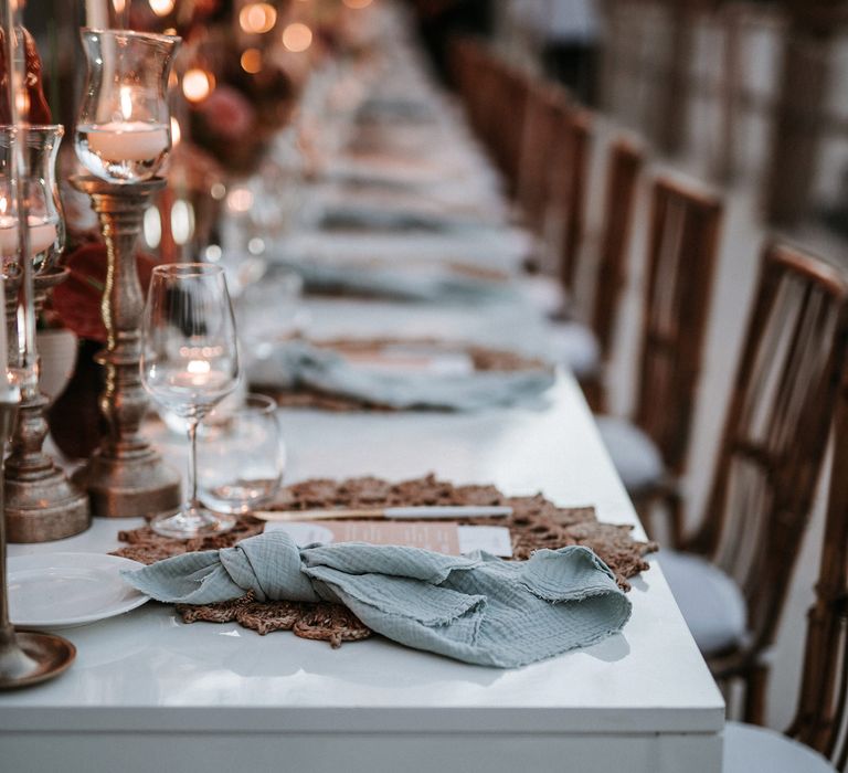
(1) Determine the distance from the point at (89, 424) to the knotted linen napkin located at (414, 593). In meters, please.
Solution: 0.408 meters.
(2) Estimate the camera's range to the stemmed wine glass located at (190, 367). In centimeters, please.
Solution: 151.4 centimeters.
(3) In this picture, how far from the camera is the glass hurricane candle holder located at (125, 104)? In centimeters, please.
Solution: 148.4 centimeters.
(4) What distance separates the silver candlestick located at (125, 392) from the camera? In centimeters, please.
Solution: 153.3 centimeters.
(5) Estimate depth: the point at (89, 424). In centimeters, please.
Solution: 162.7 centimeters.
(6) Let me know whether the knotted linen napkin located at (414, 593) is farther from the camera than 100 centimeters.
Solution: Yes.
